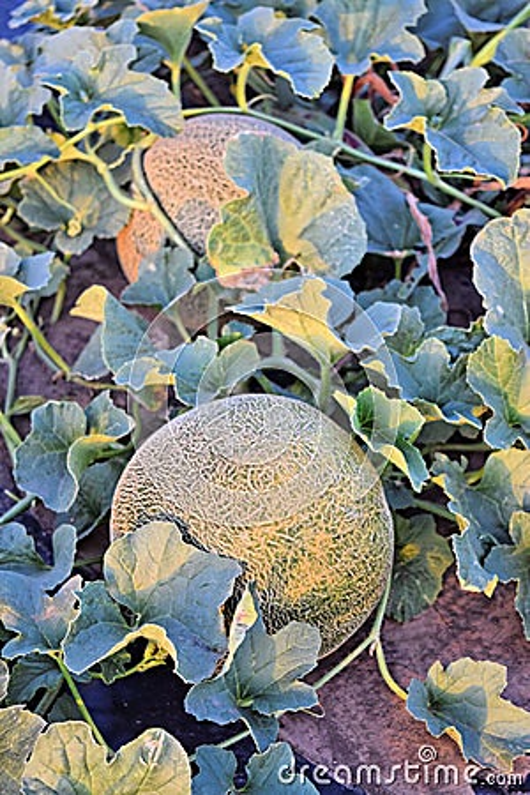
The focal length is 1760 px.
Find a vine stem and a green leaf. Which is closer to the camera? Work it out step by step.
Vine stem: at (354, 154), depth ≈ 128.3 cm
Green leaf: at (156, 601), depth ≈ 97.7 cm
Compare the depths: 97.7 < 128.3
Closer to the camera: green leaf
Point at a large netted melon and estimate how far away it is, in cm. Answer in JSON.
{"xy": [271, 504], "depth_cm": 98.8}
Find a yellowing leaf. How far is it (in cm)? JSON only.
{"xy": [302, 320], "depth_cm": 105.8}
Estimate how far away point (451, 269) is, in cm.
130.0
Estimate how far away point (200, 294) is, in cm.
117.9
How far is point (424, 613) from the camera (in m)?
1.086
